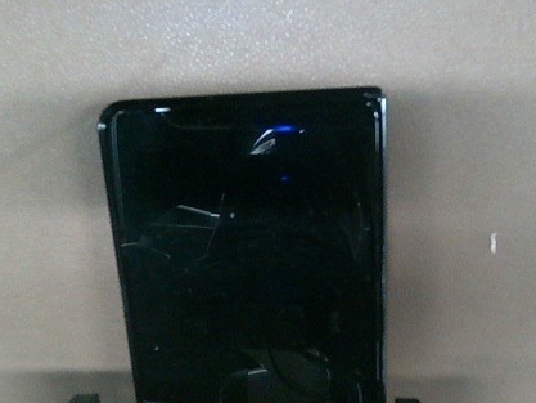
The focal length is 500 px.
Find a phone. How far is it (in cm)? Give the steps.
Location: (246, 197)
Edges: (125, 311), (382, 311)
Span in the image = 382 - 125 = 257 px
True span ~ 6.8 cm
Depth = focal length * true span / span in the image = 500 * 6.8 / 257 = 13.2 cm
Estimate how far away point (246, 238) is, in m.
0.12
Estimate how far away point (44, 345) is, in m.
0.15
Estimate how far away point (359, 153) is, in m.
0.12
